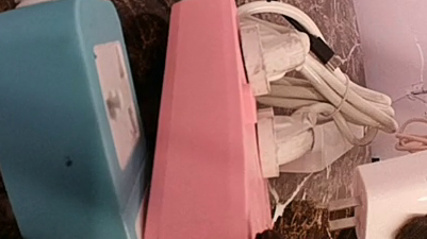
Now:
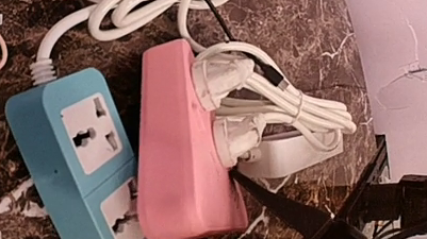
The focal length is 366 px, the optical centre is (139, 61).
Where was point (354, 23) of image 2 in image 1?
[360, 34]
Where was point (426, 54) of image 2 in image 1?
out of view
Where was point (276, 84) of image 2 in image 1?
[320, 58]
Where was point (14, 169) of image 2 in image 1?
out of view
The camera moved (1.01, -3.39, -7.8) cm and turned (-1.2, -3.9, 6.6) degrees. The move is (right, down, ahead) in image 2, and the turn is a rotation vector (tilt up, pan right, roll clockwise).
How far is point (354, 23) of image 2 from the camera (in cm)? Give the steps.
In image 1: (360, 34)
Lens distortion: too large to triangulate
Depth ≈ 67.0 cm
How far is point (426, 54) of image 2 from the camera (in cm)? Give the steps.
In image 1: out of view, so can't triangulate
Depth ≈ 56.7 cm
